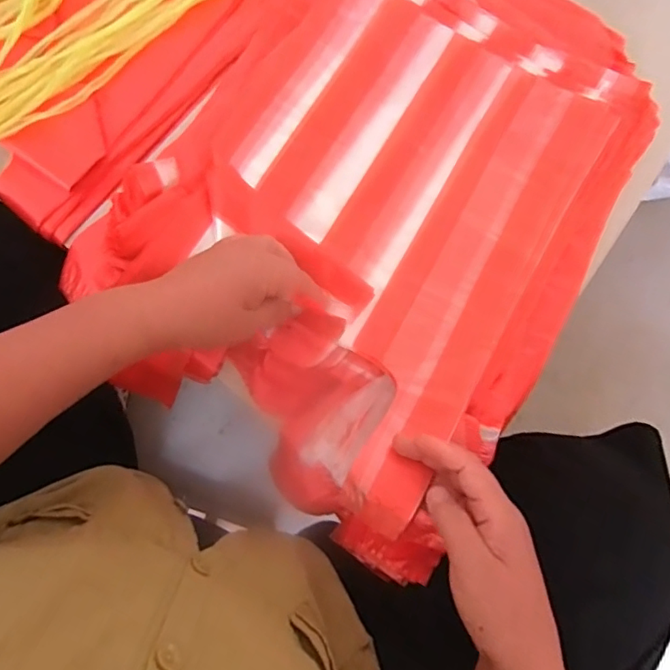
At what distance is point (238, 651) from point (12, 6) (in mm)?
586

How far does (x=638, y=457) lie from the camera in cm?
52.4

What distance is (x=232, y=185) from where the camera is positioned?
1.506 ft

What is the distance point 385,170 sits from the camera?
498 millimetres

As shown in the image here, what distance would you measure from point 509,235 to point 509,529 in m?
0.253

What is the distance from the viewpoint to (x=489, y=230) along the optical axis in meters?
0.493

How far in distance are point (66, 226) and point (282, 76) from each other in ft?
0.856

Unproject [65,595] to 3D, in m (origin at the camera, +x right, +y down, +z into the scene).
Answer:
(-0.144, 0.134, 0.286)

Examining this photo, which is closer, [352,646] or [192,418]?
[352,646]

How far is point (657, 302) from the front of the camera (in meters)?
1.116

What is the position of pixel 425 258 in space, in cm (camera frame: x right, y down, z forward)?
(8.0, -7.5, 48.7)

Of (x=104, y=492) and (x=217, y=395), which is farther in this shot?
(x=217, y=395)

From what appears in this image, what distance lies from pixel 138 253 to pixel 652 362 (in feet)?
3.382

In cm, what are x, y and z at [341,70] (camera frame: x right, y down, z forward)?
(0.5, -27.1, 49.6)

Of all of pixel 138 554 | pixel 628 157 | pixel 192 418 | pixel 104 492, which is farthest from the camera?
pixel 192 418

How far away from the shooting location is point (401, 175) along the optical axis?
19.63 inches

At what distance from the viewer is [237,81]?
50.1 cm

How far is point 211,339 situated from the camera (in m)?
0.377

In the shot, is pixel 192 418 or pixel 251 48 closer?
pixel 251 48

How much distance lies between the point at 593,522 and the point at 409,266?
0.282 metres

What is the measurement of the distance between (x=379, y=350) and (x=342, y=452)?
0.293ft

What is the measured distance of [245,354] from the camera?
0.484 metres

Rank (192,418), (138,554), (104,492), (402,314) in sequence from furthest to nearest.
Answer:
(192,418) → (402,314) → (104,492) → (138,554)
